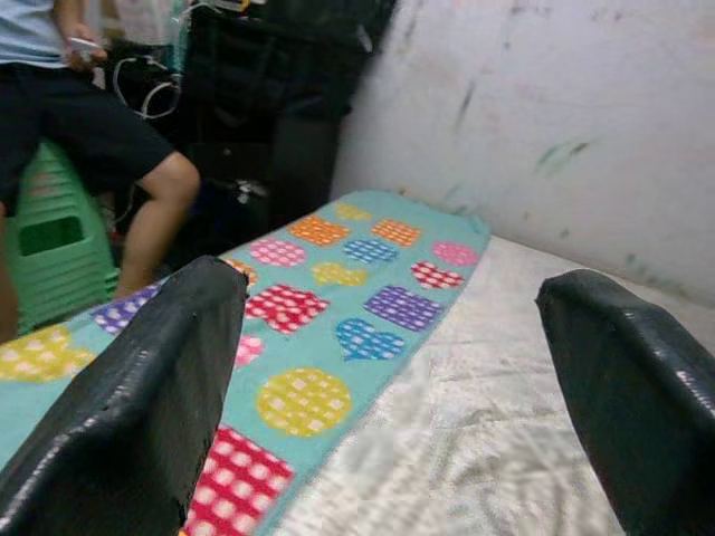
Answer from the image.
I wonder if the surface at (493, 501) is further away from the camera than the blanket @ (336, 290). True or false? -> False
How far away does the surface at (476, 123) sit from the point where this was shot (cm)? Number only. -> 126.8
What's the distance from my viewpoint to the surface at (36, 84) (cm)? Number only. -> 92.5
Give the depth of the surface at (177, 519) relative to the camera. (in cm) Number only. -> 7.0
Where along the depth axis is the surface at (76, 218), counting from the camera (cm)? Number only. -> 106.1
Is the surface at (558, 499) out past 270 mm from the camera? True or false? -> True
